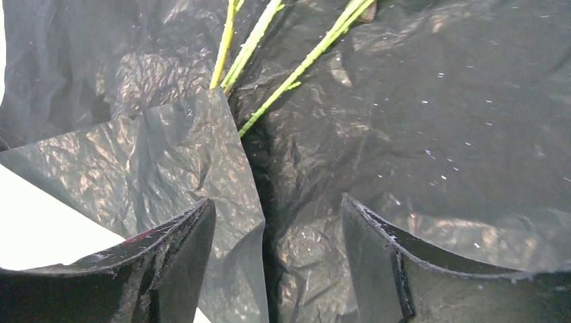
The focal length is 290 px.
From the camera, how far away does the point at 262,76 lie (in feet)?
0.84

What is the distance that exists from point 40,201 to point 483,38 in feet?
1.57

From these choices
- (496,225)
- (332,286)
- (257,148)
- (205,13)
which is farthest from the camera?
(205,13)

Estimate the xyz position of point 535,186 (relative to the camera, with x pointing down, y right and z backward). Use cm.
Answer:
(1.6, 17.2, -19.8)

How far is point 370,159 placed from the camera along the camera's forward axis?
228 millimetres

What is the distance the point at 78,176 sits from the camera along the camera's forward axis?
273mm

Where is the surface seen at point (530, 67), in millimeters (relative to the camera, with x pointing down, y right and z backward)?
(-66, 169, -199)

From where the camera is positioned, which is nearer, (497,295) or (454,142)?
(497,295)

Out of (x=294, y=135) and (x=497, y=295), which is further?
(x=294, y=135)

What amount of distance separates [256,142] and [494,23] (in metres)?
0.20

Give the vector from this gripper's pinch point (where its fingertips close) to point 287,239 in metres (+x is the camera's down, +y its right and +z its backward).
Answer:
(0.045, 0.005, -0.100)

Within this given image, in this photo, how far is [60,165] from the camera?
0.882ft

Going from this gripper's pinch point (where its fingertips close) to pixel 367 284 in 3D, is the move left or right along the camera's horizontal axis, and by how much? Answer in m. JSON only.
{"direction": "right", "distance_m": 0.033}

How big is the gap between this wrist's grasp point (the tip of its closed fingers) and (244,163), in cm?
7.7

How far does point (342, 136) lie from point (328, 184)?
4.1 centimetres

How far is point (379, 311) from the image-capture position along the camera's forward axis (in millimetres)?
90

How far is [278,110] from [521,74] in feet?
0.59

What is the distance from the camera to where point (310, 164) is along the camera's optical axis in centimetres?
24.3

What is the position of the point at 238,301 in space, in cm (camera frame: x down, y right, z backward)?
(11.4, -3.9, -23.8)

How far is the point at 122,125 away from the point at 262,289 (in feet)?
0.58

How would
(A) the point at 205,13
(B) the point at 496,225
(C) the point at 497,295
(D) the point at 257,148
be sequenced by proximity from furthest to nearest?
(A) the point at 205,13 > (D) the point at 257,148 > (B) the point at 496,225 > (C) the point at 497,295

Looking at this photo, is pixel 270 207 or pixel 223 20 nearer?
pixel 270 207

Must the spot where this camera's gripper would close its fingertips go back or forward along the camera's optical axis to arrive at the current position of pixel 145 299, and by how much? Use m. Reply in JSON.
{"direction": "back", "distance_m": 0.077}

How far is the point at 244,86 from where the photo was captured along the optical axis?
0.26m

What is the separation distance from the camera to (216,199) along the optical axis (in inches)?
9.30

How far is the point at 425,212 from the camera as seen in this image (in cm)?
21.6

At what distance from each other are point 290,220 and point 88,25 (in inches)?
12.43
